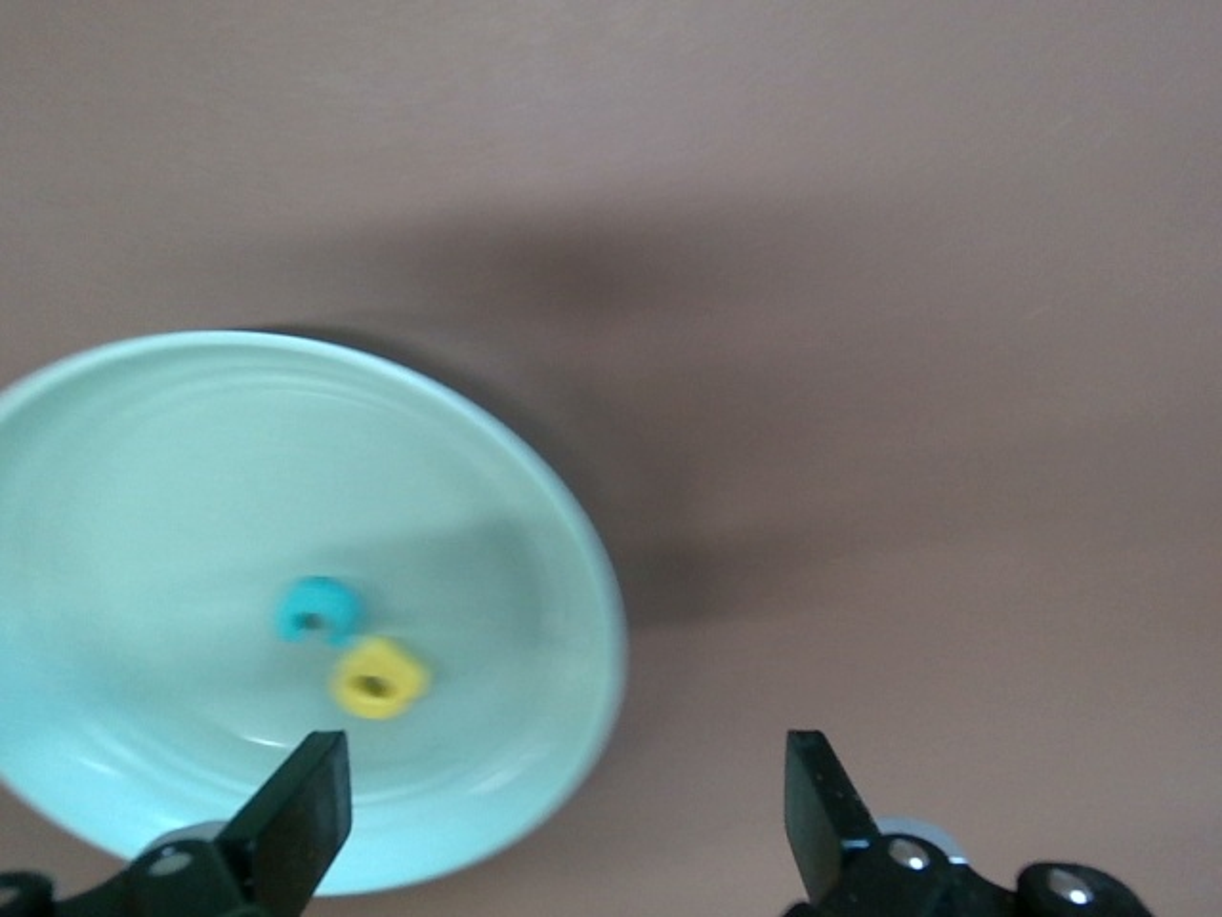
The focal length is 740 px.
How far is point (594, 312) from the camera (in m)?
0.21
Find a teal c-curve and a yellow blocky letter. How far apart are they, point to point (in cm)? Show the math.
Teal c-curve: at (316, 608), depth ≈ 23.2 cm
Yellow blocky letter: at (379, 677), depth ≈ 24.5 cm
Offset across the image ≈ 3.0 cm
Depth offset = 24.5 - 23.2 = 1.3 cm
Distance = √(offset across the image² + depth offset²) = √(3.0² + 1.3²) = 3.3 cm
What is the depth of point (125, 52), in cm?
17.9
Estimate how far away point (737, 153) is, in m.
0.20
